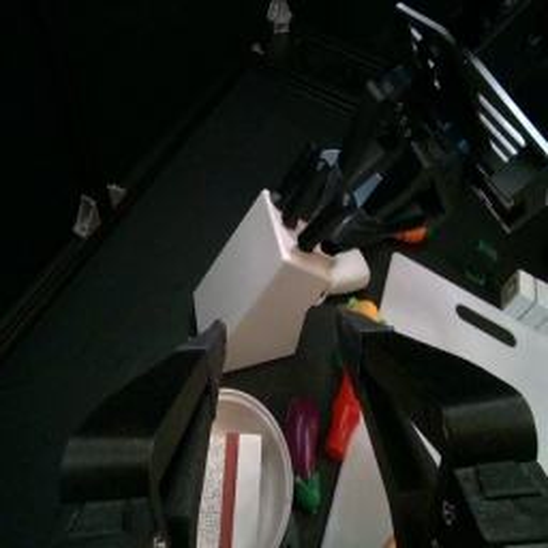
Operator: How far away does the spot at pixel (332, 474) sit from the point where this was shot?
Robot: about 32.9 cm
Operator: How far away does the block at (268, 275) sit from the point where this was shot?
Robot: about 29.0 cm
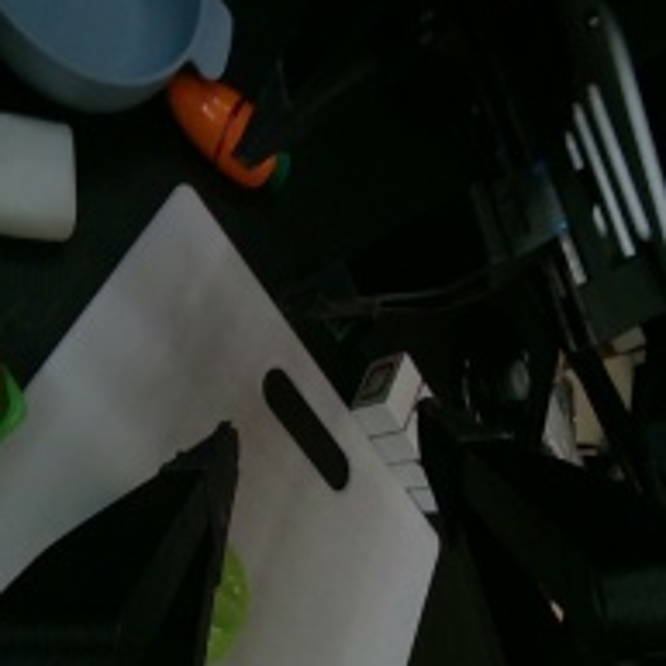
Operator: How far away does the white cutting board at (205, 391) sit from the point where this was shot?
Robot: about 30.8 cm
Operator: How far away does the spot at pixel (298, 212) sit from the point where this was shot?
Robot: about 37.9 cm
